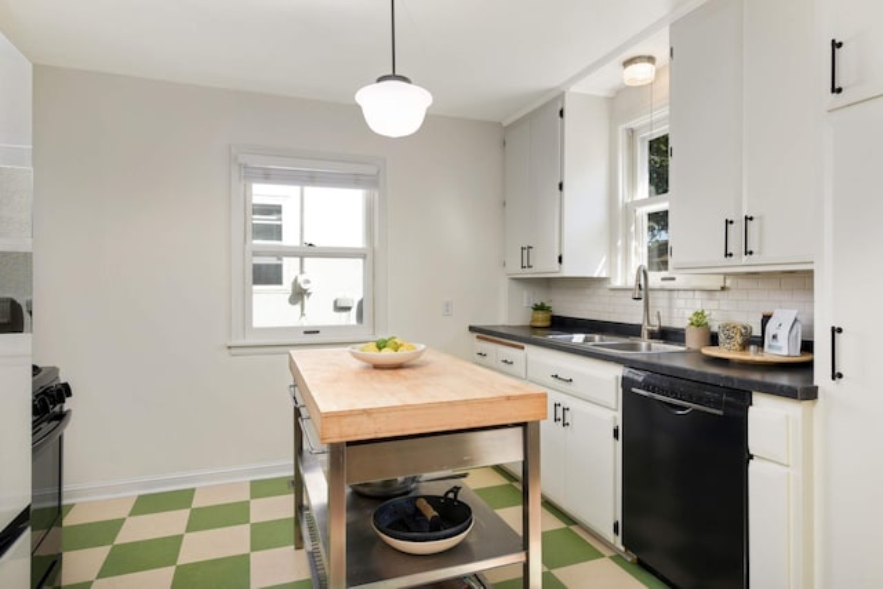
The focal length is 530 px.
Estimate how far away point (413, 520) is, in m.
1.79
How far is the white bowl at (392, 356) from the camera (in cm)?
187.3
